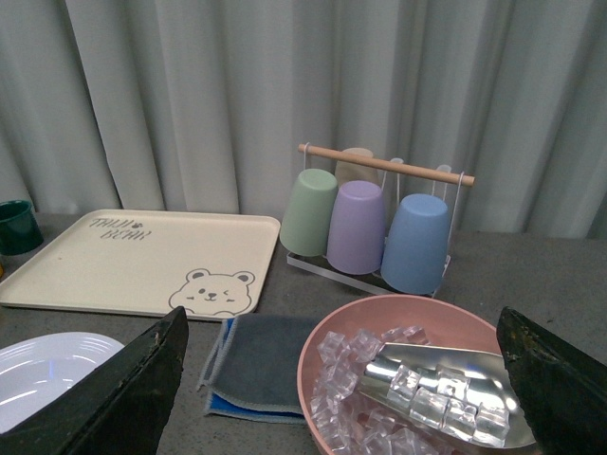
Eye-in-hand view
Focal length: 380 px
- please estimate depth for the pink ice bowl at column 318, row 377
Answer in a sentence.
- Looking through the camera, the pink ice bowl at column 318, row 377 is about 33.8 centimeters away.
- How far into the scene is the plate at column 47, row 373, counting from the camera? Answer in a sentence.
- In camera coordinates, the plate at column 47, row 373 has a depth of 40.9 centimeters.
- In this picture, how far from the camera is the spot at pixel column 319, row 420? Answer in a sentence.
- The spot at pixel column 319, row 420 appears at a camera distance of 30.9 centimeters.
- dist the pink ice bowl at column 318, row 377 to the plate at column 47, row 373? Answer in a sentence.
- Measured in 3D, the distance from the pink ice bowl at column 318, row 377 to the plate at column 47, row 373 is 30.2 centimeters.
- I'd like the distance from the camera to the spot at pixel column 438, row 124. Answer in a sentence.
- Along the camera's viewing axis, the spot at pixel column 438, row 124 is 63.5 centimeters out.
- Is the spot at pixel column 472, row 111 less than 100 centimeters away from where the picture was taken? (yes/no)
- Yes.
